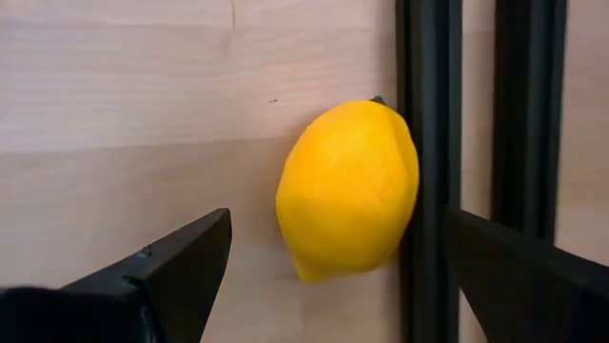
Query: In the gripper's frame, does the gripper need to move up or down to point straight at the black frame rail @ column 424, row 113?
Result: up
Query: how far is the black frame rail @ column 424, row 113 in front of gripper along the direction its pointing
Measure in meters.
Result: 0.044 meters
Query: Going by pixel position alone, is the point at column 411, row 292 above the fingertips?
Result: no
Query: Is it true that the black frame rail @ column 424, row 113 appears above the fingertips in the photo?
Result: yes
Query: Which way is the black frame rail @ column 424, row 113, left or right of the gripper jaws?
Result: right
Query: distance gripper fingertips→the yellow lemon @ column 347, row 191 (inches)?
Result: 0.6 inches
